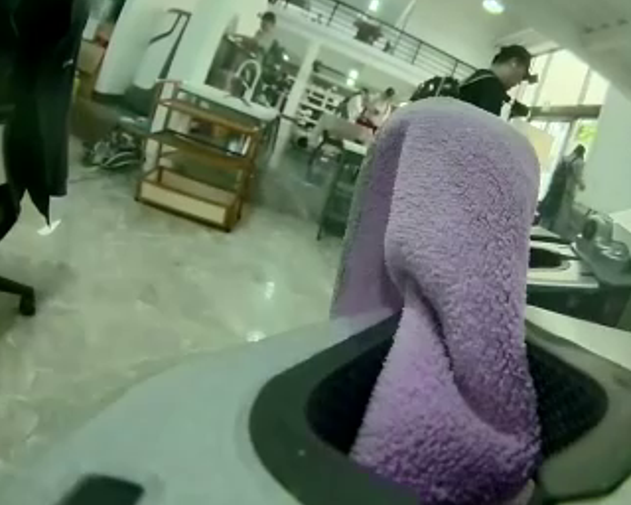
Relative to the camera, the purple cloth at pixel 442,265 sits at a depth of 7.6 cm.
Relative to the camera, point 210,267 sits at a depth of 173.6 cm.
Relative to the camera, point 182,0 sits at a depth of 255.8 cm.
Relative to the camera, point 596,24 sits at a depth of 143.8 cm.
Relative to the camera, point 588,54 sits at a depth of 174.8 cm.
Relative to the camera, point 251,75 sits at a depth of 230.9 cm.
